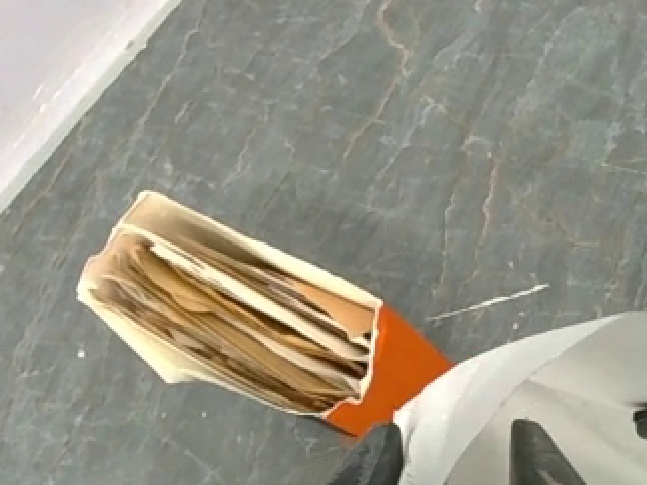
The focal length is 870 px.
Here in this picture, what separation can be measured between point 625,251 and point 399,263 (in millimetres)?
126

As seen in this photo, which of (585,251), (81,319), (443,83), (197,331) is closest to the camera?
(197,331)

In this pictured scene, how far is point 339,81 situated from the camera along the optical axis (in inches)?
21.83

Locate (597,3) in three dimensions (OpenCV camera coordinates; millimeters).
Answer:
(161, -141, 505)

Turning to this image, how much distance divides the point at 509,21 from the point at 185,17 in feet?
0.740

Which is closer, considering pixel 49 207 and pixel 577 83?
pixel 577 83

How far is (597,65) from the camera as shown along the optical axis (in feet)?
1.608

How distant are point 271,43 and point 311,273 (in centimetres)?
26.9

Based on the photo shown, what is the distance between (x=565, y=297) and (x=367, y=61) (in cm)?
20.1

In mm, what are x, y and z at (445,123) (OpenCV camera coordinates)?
(73, -70, 514)

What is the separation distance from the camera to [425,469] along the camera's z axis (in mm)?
131

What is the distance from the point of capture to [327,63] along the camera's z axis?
563mm

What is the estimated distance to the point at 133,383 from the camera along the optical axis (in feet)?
1.736

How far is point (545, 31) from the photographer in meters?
0.511

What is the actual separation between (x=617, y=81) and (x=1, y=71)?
38.6 centimetres

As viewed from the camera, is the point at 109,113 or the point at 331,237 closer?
the point at 331,237

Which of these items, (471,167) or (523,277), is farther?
(471,167)

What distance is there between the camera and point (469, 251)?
47.7cm

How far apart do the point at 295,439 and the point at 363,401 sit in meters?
0.143

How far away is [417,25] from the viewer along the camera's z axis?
1.798 feet

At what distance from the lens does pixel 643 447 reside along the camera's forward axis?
0.167 meters

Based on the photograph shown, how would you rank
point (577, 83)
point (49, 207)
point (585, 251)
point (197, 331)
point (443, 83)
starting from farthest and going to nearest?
point (49, 207) → point (443, 83) → point (577, 83) → point (585, 251) → point (197, 331)

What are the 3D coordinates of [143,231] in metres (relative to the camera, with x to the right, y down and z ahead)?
(-0.075, -0.004, 0.389)
